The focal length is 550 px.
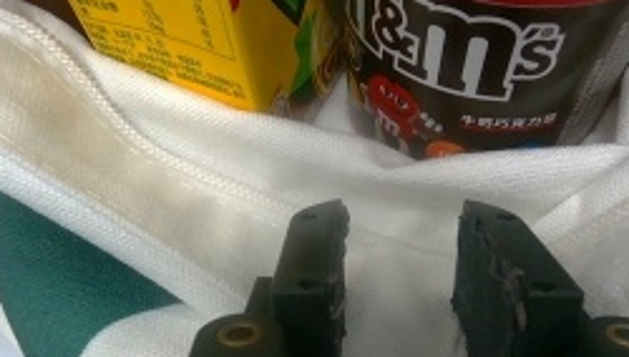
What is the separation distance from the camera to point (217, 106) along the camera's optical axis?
11.9cm

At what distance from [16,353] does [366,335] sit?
0.077 metres

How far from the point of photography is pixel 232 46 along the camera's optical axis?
0.106 metres

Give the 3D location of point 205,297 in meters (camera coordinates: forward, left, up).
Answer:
(0.092, 0.018, -0.020)

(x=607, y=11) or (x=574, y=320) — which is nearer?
(x=574, y=320)

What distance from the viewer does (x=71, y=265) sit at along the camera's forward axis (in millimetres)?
100

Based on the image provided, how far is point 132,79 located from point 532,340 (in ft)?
0.315

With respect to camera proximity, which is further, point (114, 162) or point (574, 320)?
point (114, 162)

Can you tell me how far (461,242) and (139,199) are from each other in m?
0.056

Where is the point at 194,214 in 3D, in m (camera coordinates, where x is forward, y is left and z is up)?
(0.100, 0.022, -0.007)

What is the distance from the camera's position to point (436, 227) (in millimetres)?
105

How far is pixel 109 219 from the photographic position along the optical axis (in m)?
0.090

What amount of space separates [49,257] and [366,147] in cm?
6.3

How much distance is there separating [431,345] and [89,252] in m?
0.064

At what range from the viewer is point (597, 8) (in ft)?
0.293

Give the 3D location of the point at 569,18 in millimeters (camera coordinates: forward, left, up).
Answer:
(90, -42, 26)

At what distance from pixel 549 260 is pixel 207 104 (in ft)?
0.252

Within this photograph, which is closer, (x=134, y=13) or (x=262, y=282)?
(x=262, y=282)

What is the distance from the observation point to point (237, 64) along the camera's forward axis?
0.109 m

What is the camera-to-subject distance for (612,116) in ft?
0.411

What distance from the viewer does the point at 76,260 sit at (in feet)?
0.328
